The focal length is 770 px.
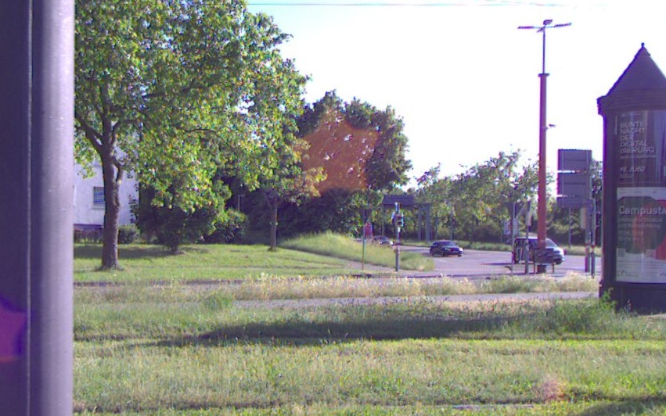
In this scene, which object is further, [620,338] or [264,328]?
[620,338]

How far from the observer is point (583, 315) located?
1365 centimetres

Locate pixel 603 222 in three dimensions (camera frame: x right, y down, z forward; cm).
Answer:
(557, 31, 1749)

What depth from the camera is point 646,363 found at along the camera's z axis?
9424 mm

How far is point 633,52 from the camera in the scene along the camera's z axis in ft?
58.0

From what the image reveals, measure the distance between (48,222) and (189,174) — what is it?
30.7 m

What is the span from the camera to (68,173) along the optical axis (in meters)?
2.09

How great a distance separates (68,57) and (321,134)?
201 feet

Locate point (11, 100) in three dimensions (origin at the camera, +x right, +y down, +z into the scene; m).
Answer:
(-0.85, -0.28, 1.95)

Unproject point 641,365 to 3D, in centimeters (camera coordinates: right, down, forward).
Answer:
(337, 170, 931)

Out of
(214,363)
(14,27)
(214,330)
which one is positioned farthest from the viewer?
(214,330)

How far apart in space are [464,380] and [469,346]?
244cm

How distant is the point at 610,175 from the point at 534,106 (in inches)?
1041

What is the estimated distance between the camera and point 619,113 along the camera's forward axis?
17373 mm

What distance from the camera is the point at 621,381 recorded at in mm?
8628

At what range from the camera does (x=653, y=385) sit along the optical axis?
847cm

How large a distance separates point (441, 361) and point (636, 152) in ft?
32.1

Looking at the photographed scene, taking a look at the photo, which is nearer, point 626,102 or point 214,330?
point 214,330

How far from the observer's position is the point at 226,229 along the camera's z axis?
172 feet

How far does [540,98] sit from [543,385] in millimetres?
36887

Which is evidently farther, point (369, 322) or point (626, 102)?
point (626, 102)

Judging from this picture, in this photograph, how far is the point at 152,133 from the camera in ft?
103

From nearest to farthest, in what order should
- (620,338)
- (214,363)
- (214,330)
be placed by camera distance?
(214,363) < (214,330) < (620,338)
